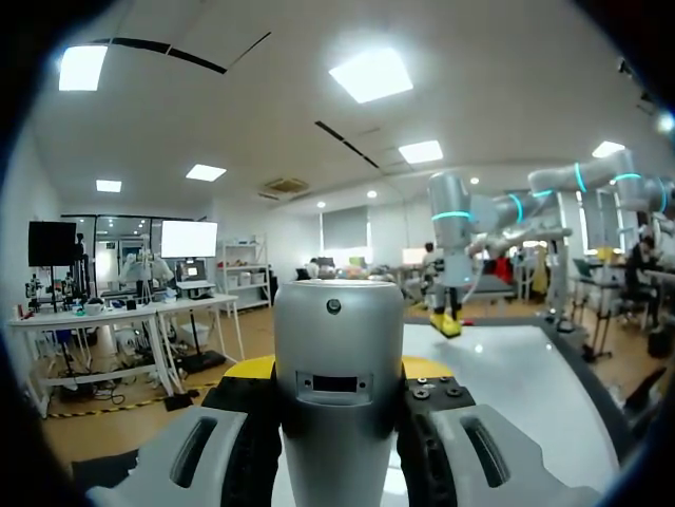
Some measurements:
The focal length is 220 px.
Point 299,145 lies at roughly 2.8 metres from the camera.
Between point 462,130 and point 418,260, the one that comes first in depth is point 462,130.
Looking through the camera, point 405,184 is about 4.2 metres away.
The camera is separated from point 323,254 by 6.1 metres.
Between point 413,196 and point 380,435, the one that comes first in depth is point 380,435.
